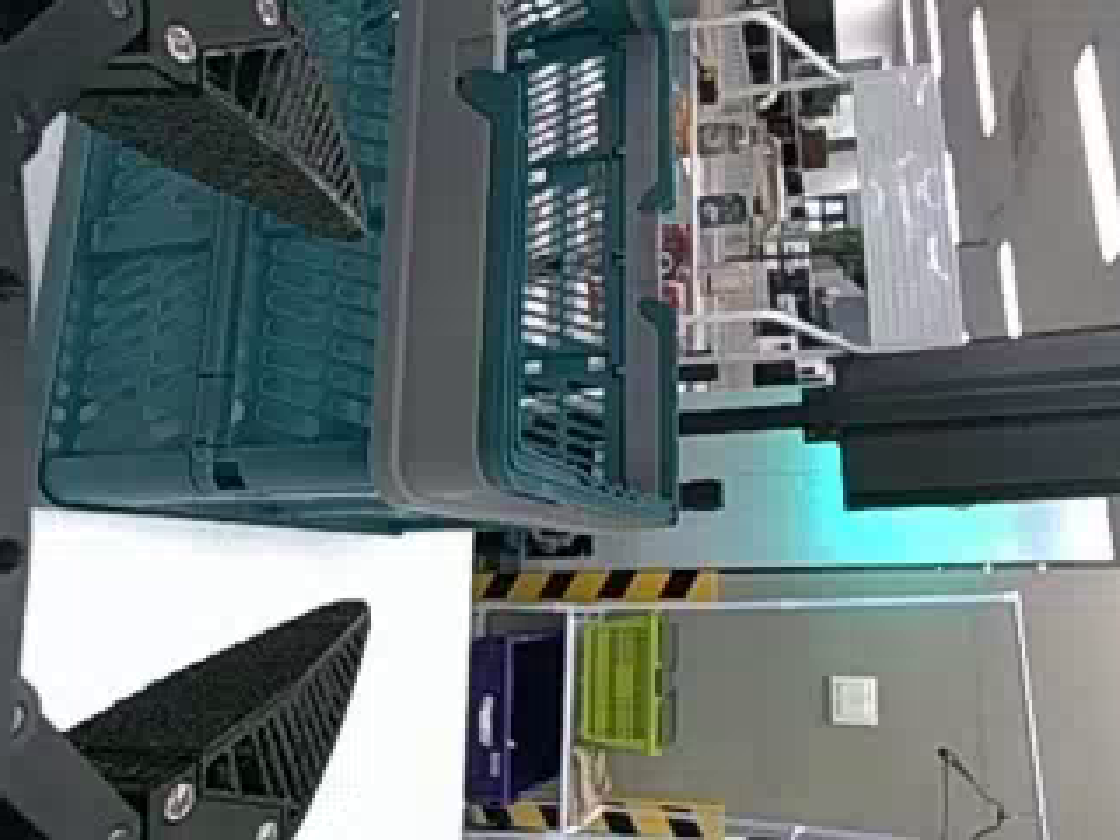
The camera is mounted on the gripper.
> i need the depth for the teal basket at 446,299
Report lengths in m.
0.306 m
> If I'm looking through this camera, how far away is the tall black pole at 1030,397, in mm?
1414 mm
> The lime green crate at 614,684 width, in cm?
23.0 cm
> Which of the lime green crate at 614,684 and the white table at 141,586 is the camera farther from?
The lime green crate
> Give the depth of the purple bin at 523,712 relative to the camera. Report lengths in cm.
194.9 cm
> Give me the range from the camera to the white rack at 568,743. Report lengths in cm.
184.2 cm
